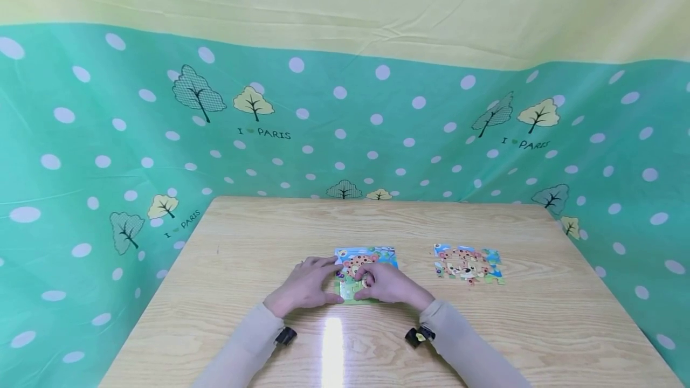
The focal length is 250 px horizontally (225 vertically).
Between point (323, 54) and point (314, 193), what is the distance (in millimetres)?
403

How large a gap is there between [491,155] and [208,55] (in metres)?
0.657

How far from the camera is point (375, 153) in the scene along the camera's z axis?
1.981 feet

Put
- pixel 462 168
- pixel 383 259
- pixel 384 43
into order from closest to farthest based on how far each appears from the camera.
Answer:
pixel 384 43 < pixel 383 259 < pixel 462 168

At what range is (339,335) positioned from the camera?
1.581ft

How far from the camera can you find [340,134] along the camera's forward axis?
1.862 ft

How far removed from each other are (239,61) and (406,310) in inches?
24.22

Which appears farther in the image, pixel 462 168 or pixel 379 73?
pixel 462 168

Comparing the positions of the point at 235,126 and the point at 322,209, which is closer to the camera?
the point at 235,126

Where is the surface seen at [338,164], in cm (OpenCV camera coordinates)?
(-2.7, -8.3, 64.0)

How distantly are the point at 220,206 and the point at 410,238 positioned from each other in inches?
21.46

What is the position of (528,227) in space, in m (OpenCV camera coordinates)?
(0.491, 0.102, 0.686)

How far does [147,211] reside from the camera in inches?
23.24

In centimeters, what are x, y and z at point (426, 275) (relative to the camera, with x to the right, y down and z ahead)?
(17.8, 20.7, 57.9)

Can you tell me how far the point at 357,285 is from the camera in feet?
1.814

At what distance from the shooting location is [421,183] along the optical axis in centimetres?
69.5

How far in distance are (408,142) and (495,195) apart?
0.364 meters

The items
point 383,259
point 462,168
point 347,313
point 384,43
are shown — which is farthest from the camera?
point 462,168

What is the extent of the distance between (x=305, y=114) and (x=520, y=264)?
2.064ft

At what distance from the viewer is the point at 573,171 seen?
0.649 metres

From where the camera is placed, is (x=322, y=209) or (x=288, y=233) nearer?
(x=288, y=233)

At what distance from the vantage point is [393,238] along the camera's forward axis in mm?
652

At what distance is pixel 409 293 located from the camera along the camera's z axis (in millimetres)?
447
